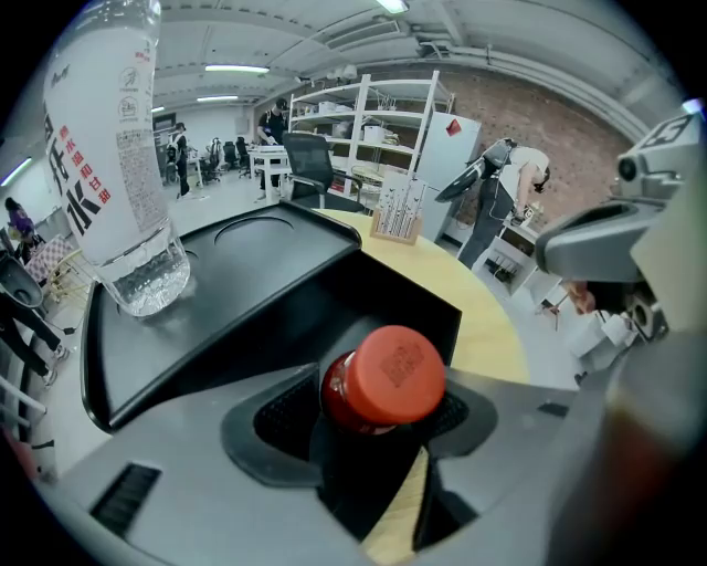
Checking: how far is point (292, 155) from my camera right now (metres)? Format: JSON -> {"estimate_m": 1.058}
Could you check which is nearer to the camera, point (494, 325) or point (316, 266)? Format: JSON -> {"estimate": "point (316, 266)"}
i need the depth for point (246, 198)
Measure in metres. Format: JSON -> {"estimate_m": 2.513}
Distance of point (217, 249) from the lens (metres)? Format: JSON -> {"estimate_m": 0.124}
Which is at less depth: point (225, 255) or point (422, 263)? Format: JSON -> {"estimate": "point (225, 255)"}
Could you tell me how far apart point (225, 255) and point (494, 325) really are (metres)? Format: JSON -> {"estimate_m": 0.362}
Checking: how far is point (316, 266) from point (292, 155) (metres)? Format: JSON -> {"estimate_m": 1.414}
